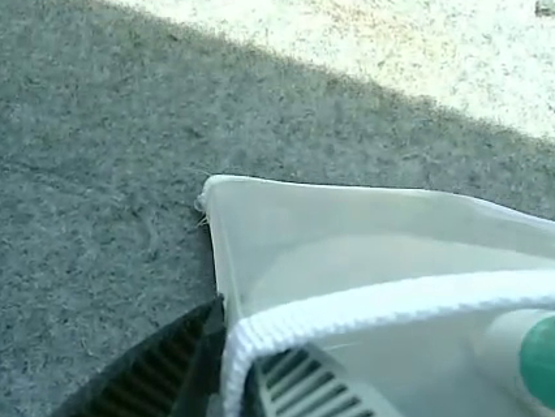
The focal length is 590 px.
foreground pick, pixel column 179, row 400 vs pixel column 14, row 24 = pixel column 179, row 400
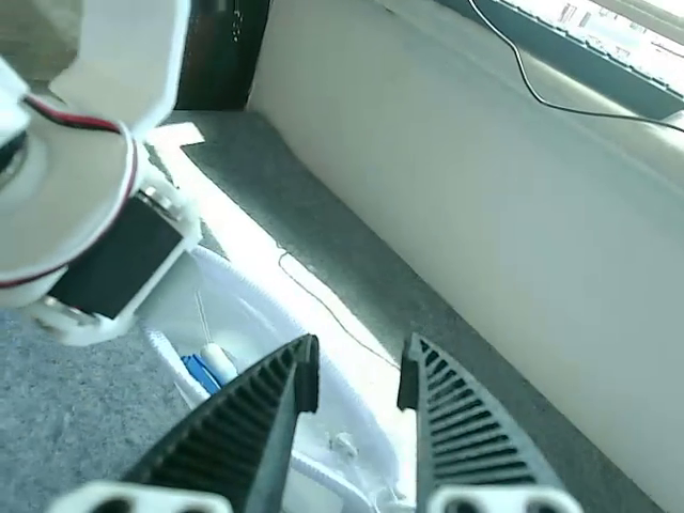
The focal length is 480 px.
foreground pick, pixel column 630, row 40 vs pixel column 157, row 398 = pixel column 157, row 398
